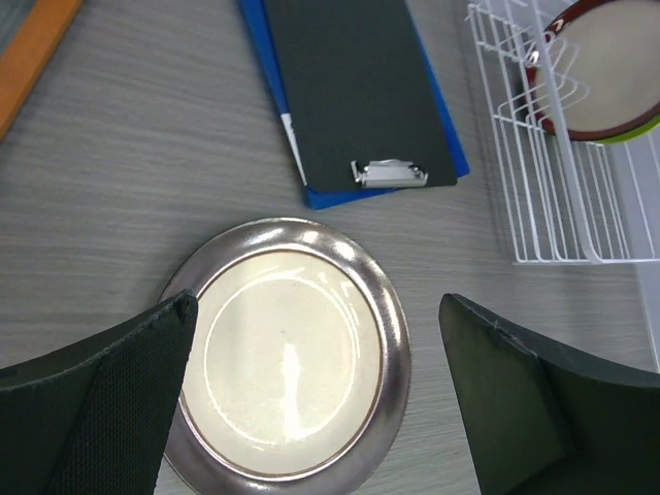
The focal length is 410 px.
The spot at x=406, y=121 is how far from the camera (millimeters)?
approximately 464 mm
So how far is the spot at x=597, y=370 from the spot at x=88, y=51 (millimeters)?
approximately 383 mm
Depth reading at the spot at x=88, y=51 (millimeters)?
approximately 314 mm
